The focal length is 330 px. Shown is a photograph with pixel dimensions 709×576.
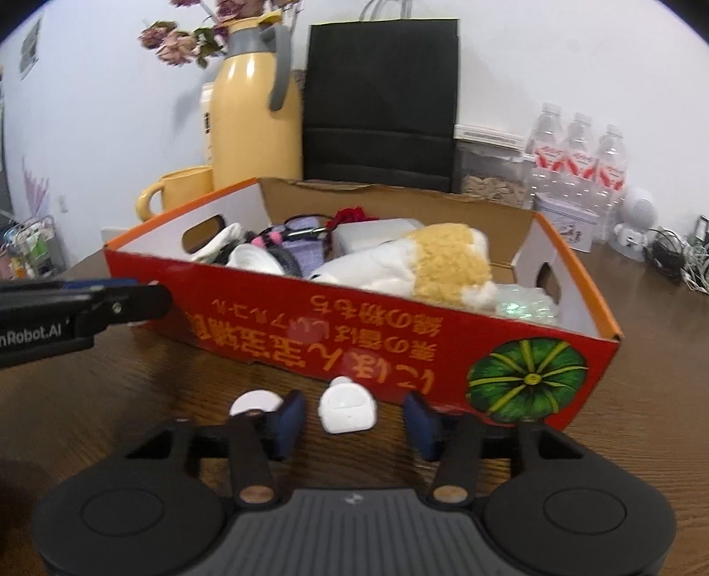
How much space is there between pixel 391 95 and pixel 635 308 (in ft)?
1.475

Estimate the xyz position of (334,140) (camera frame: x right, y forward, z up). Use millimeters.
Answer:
(-35, 483, 293)

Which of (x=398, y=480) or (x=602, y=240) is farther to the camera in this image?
(x=602, y=240)

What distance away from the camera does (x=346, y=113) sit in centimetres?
45.6

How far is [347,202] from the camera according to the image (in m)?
0.350

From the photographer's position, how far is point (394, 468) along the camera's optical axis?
14.4 cm

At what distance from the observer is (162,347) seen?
0.209 meters

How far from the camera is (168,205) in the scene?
433 mm

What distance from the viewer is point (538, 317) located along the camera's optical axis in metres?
0.165

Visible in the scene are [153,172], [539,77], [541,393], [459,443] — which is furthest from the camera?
[153,172]

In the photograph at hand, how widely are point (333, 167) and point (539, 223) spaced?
1.169 ft

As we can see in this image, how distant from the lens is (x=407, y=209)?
1.094 ft

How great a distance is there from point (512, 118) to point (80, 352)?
0.681 meters

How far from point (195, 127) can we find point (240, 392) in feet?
2.546

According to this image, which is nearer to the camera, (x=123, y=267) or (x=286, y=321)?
(x=286, y=321)

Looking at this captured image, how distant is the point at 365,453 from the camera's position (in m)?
0.152

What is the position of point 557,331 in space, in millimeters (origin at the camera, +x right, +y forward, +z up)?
(84, 119, -5)

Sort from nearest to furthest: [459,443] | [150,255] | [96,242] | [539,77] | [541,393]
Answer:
[459,443], [541,393], [150,255], [539,77], [96,242]

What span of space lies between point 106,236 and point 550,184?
1389 mm

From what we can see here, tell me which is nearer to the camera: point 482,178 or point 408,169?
point 482,178

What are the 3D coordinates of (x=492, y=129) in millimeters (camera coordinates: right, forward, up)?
(246, 481, 340)

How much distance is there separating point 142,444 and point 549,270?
0.886 ft

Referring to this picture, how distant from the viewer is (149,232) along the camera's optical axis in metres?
0.228
